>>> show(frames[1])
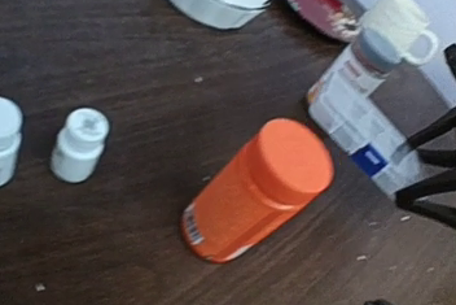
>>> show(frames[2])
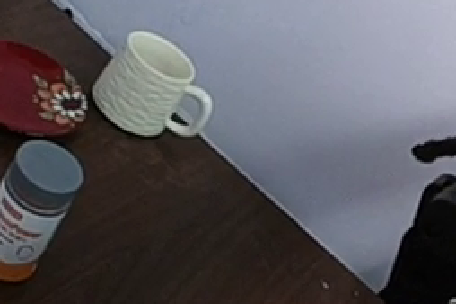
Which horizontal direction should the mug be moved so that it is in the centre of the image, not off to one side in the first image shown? Left
